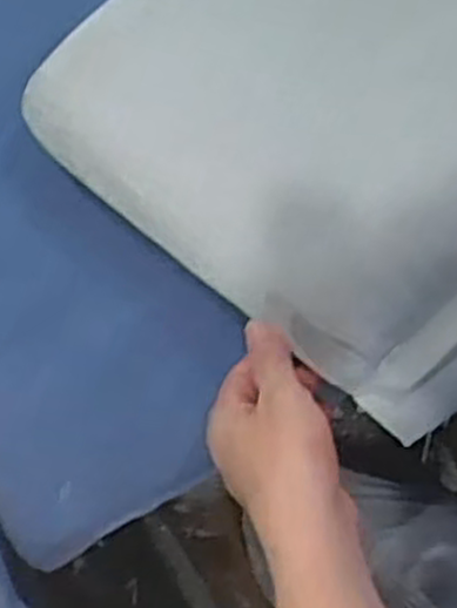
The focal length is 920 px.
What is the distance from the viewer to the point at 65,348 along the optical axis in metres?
0.716

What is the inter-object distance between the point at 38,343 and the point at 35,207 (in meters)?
0.116

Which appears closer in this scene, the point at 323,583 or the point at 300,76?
the point at 323,583

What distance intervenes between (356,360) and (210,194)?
153 mm

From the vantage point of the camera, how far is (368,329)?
585mm

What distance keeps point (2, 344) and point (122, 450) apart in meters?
0.138

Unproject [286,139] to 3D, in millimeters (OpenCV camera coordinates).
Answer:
(40, -114, 630)

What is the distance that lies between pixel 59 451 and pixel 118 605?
705mm

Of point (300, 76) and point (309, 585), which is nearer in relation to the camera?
point (309, 585)

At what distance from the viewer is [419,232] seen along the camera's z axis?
605 mm

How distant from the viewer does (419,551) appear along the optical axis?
67.8cm

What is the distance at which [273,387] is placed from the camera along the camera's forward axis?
0.529 metres

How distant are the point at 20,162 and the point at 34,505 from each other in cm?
29.1

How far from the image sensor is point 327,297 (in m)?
0.584

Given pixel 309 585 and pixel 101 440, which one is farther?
pixel 101 440

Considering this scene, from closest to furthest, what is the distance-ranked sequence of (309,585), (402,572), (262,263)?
(309,585) → (262,263) → (402,572)

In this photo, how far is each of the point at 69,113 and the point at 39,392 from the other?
0.684 feet

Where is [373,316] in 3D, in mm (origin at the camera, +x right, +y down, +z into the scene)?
(92, 8, 585)

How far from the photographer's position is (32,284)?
743 millimetres

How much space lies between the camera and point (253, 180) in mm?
625

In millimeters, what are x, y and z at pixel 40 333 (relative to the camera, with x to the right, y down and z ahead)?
(-143, 21, 727)

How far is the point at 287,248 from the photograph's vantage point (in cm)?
60.2

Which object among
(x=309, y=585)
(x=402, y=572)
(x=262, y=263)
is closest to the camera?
(x=309, y=585)
